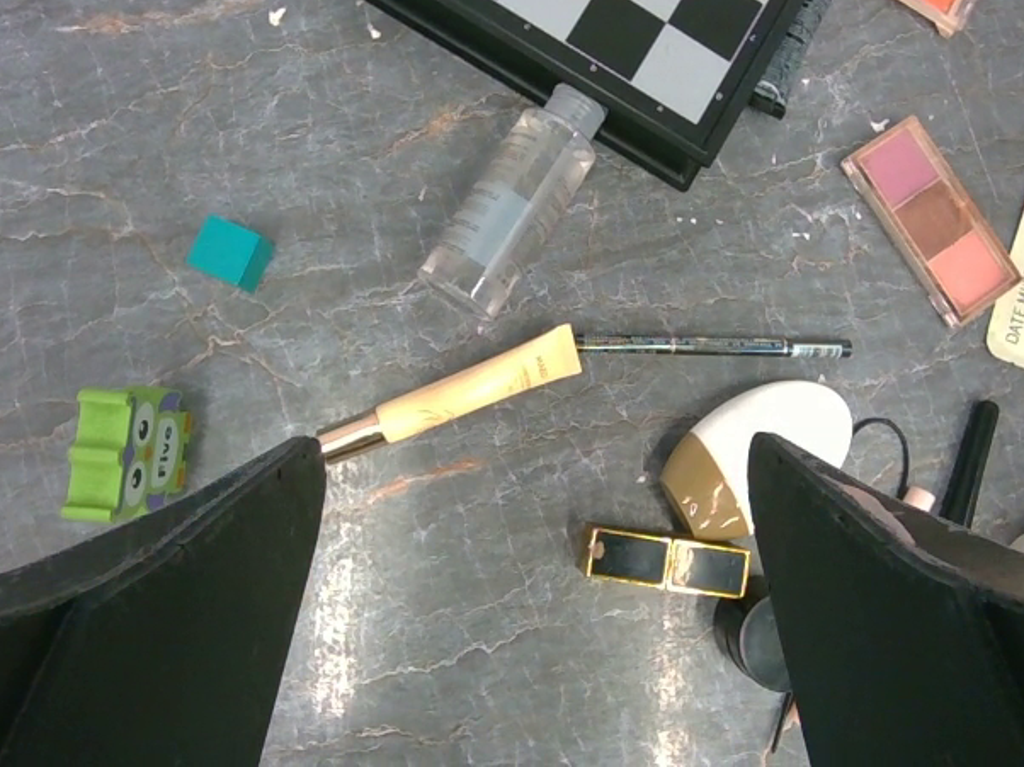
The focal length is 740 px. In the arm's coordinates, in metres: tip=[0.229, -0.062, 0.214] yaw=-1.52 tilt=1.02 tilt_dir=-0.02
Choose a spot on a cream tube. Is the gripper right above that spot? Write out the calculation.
Cream tube: pixel (538, 363)
Where the gripper would land: (489, 456)
Error right in the picture ~ 0.022 m
Error up in the picture ~ 0.043 m
Picture right, in the arm's axes = (cos(yaw), sin(yaw)) = (cos(-1.52), sin(-1.52)) = (0.051, -0.999)
Picture up, in the arm's axes = (-sin(yaw), cos(yaw)) = (0.999, 0.051)
Move = error right * picture right + error up * picture up = 0.022 * (0.051, -0.999) + 0.043 * (0.999, 0.051) = (0.044, -0.020) m
Goal = tip + move = (0.229, -0.062) + (0.044, -0.020) = (0.273, -0.082) m
Length of the move = sqrt(0.044**2 + (-0.020)**2) = 0.048 m
Lined up (within 0.02 m)? 0.048 >= 0.02, so no
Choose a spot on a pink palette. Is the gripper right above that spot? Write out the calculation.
Pink palette: pixel (938, 230)
Where the gripper would land: (489, 456)
Error right in the picture ~ 0.232 m
Error up in the picture ~ 0.115 m
Picture right, in the arm's axes = (cos(yaw), sin(yaw)) = (cos(-1.52), sin(-1.52)) = (0.051, -0.999)
Picture up, in the arm's axes = (-sin(yaw), cos(yaw)) = (0.999, 0.051)
Move = error right * picture right + error up * picture up = 0.232 * (0.051, -0.999) + 0.115 * (0.999, 0.051) = (0.127, -0.226) m
Goal = tip + move = (0.229, -0.062) + (0.127, -0.226) = (0.356, -0.288) m
Length of the move = sqrt(0.127**2 + (-0.226)**2) = 0.259 m
Lined up (within 0.02 m)? 0.259 >= 0.02, so no
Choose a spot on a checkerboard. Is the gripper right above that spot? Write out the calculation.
Checkerboard: pixel (643, 26)
Where the gripper would land: (489, 456)
Error right in the picture ~ 0.069 m
Error up in the picture ~ 0.197 m
Picture right, in the arm's axes = (cos(yaw), sin(yaw)) = (cos(-1.52), sin(-1.52)) = (0.051, -0.999)
Picture up, in the arm's axes = (-sin(yaw), cos(yaw)) = (0.999, 0.051)
Move = error right * picture right + error up * picture up = 0.069 * (0.051, -0.999) + 0.197 * (0.999, 0.051) = (0.200, -0.059) m
Goal = tip + move = (0.229, -0.062) + (0.200, -0.059) = (0.429, -0.121) m
Length of the move = sqrt(0.200**2 + (-0.059)**2) = 0.209 m
Lined up (within 0.02 m)? 0.209 >= 0.02, so no
